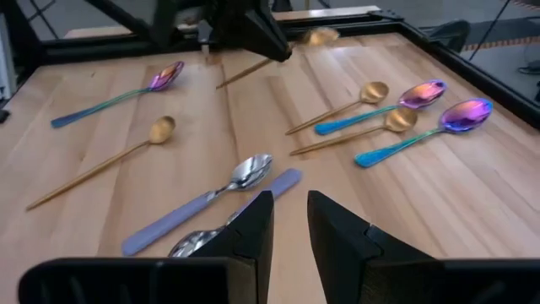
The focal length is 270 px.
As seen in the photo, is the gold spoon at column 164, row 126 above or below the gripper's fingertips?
above
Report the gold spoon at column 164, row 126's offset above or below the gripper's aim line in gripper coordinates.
down: 1.3 inches
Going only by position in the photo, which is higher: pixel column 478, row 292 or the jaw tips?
the jaw tips
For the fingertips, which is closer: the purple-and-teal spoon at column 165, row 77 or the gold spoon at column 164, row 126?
gold spoon
